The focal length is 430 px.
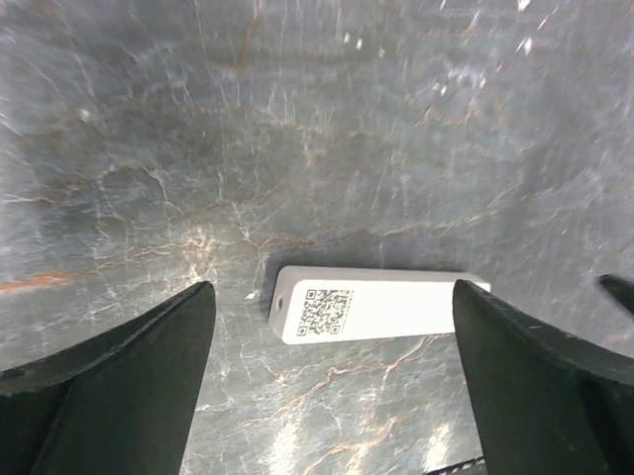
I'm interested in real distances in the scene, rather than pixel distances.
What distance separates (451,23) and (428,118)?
0.050 meters

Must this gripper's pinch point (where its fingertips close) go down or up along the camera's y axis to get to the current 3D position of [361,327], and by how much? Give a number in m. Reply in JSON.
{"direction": "down", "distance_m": 0.029}

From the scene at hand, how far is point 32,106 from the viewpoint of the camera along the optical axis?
0.150 meters

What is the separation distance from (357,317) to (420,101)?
0.121m

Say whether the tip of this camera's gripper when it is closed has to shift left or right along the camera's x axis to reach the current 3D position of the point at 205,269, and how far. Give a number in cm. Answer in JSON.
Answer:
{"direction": "left", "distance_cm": 5.6}

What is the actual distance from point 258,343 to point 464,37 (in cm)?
19.9

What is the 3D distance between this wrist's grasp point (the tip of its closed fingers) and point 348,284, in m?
0.068

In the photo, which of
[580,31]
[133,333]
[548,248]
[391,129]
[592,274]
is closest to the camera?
[133,333]

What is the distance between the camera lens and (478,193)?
0.275 meters

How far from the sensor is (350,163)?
22.0 cm

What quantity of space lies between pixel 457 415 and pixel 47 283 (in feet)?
1.025

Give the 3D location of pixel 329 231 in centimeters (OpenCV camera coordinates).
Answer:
(0.7, -0.3, 22.6)

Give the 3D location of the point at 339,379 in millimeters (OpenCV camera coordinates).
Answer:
(14, 89, 266)

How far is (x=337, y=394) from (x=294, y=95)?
0.594 feet

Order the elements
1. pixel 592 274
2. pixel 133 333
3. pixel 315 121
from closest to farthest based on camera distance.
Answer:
pixel 133 333 < pixel 315 121 < pixel 592 274

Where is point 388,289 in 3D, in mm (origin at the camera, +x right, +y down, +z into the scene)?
(39, 28, 232)

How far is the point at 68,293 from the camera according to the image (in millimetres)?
174

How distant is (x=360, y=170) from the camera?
0.734ft

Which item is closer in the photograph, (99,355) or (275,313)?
(99,355)

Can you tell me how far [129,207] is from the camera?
175 millimetres

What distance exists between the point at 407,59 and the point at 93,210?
162 mm

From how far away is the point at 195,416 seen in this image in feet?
0.731

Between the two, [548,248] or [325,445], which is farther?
[548,248]

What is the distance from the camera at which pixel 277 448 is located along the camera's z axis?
0.848 feet

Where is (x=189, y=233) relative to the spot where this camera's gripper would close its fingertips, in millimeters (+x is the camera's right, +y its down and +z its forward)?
(-61, -21, 41)

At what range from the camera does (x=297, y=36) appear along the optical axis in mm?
186

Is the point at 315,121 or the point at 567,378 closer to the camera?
the point at 567,378
